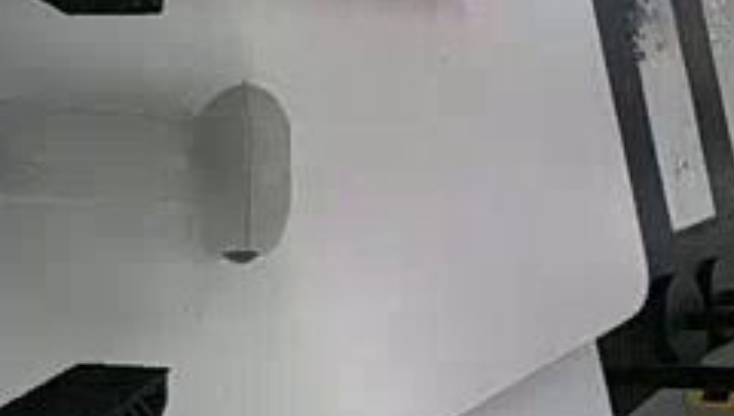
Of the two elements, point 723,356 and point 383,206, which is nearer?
point 383,206

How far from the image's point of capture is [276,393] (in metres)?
0.32

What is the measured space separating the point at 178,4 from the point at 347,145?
11.2cm

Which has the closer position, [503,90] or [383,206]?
[383,206]

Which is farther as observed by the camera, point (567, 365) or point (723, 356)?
point (723, 356)

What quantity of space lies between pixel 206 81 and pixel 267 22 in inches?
2.00

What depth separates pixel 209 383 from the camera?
29.9cm

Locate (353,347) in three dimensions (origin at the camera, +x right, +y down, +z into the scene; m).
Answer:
(-0.007, 0.073, 0.352)

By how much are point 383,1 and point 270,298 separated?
0.635ft

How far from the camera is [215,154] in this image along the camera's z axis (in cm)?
24.8

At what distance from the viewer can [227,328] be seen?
1.008 feet

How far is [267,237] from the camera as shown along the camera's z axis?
259 mm

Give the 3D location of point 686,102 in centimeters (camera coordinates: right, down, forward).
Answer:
(123.6, -40.8, 247.4)

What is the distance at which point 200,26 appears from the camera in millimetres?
317

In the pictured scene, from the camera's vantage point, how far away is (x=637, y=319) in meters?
2.02

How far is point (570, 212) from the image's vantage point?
0.50 metres

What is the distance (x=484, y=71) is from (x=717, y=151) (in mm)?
2545

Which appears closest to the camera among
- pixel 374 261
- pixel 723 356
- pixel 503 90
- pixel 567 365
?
pixel 374 261

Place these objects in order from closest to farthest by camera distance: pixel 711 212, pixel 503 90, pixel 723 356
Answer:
pixel 503 90, pixel 723 356, pixel 711 212

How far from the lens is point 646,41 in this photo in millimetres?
2330

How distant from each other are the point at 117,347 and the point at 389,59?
22.2cm

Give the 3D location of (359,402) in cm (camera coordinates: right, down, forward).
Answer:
(-0.3, 10.1, 35.1)

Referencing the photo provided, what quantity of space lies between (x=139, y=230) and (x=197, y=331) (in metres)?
0.05
